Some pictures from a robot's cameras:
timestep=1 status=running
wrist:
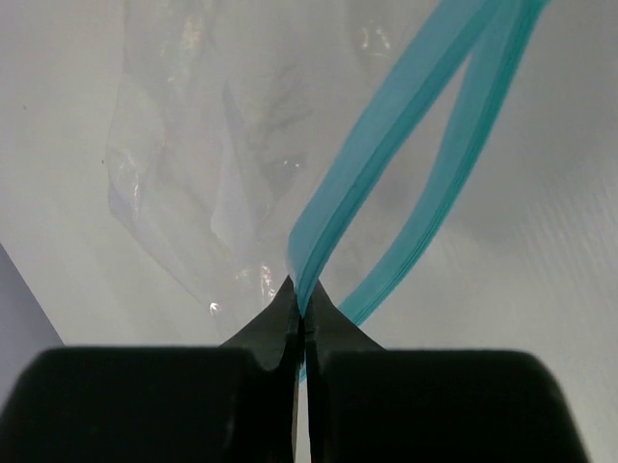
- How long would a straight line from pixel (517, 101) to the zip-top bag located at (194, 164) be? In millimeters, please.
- 178 mm
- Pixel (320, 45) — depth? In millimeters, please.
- 165 mm
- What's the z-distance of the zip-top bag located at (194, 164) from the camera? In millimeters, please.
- 234 mm
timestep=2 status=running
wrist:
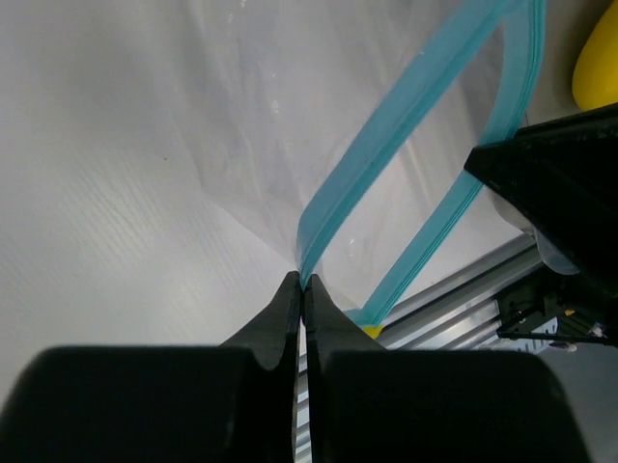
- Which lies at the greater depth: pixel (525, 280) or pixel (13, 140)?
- Pixel (525, 280)
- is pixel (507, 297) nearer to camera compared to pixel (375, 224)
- Nope
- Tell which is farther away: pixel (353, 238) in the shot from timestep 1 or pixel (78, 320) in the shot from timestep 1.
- Pixel (78, 320) in the shot from timestep 1
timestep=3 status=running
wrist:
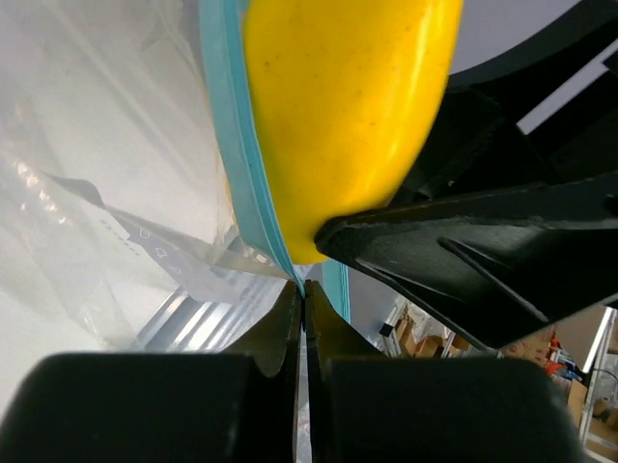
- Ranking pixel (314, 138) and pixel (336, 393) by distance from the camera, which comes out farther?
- Pixel (314, 138)
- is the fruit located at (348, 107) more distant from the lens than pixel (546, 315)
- Nope
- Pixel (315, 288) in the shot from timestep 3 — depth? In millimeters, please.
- 124 mm
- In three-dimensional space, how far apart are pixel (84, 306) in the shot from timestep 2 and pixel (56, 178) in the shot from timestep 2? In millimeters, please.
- 100 mm
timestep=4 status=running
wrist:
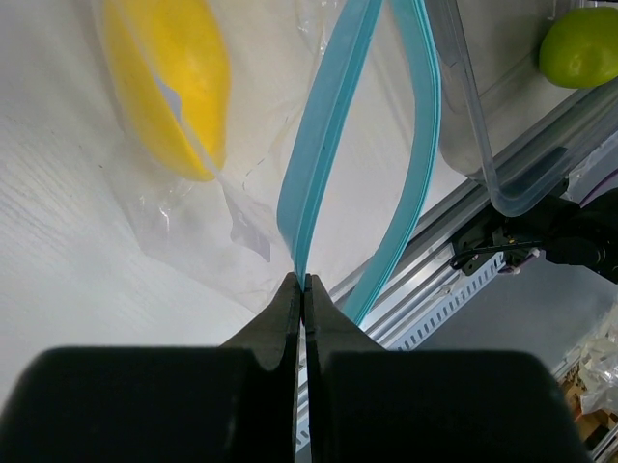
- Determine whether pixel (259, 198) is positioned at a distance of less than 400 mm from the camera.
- Yep
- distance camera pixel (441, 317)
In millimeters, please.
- 488 mm
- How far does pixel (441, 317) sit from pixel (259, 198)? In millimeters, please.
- 310 mm
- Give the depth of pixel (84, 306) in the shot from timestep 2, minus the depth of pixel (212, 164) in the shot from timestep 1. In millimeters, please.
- 65 mm
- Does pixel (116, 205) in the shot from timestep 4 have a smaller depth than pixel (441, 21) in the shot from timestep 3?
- Nope
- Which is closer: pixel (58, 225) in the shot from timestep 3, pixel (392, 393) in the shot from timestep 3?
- Pixel (392, 393) in the shot from timestep 3
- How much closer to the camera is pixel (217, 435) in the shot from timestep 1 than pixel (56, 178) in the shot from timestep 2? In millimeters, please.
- 230 mm
